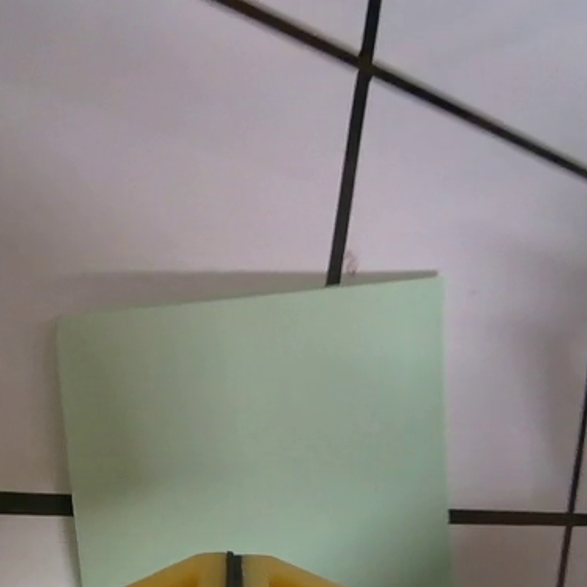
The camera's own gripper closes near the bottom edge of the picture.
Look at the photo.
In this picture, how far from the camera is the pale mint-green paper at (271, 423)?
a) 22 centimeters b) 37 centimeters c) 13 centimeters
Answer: c
